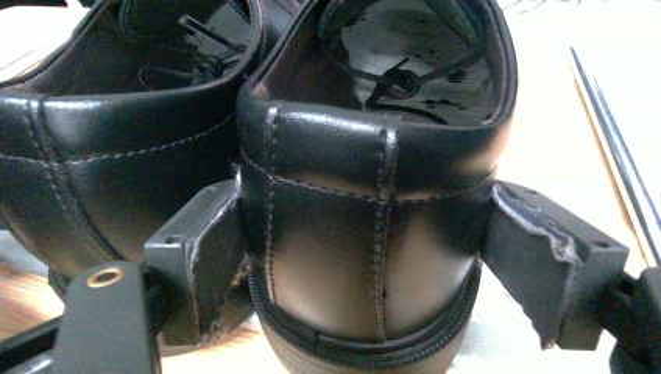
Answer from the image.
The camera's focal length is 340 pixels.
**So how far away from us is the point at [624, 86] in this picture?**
0.233 m

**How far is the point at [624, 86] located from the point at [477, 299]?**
0.204 m

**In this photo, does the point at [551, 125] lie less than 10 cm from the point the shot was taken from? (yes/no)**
no

